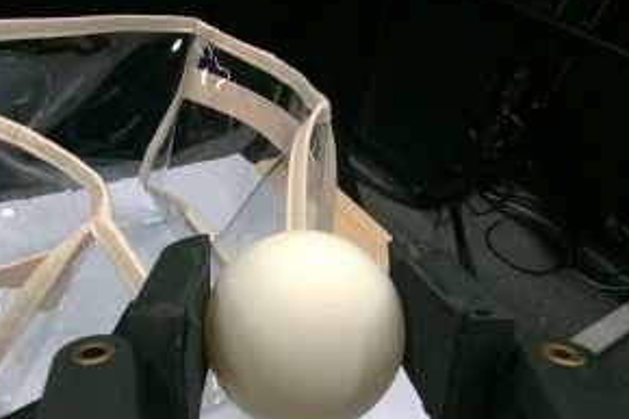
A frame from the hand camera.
When the white ball and the bag are compared by distance to the camera, the closer is the white ball.
The width of the white ball is 38 mm.
The straight-line distance between the white ball near 304,331 and the bag near 40,231 is 405 mm.
